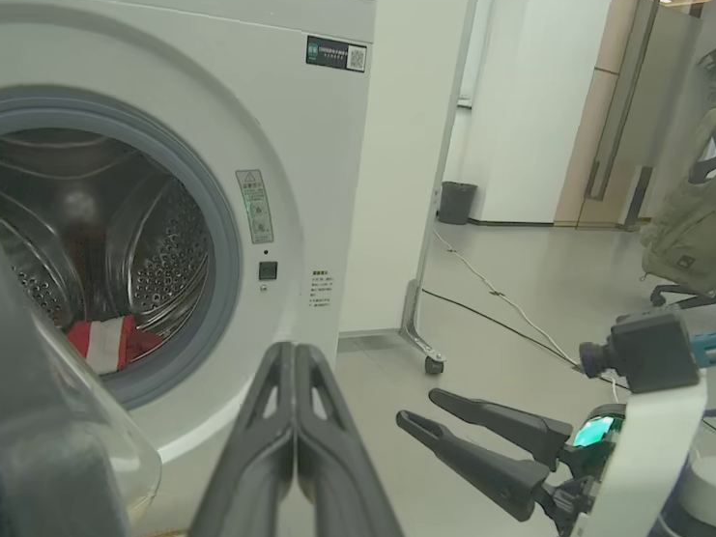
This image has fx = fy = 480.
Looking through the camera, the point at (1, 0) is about 31 centimeters away.
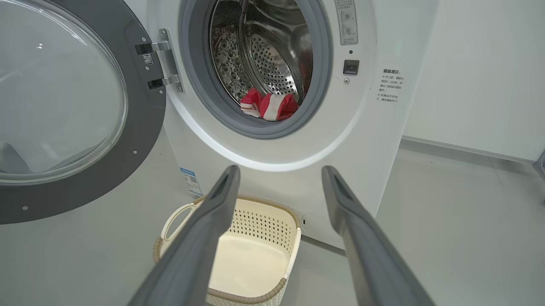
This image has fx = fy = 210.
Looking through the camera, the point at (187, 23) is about 40 centimeters away.
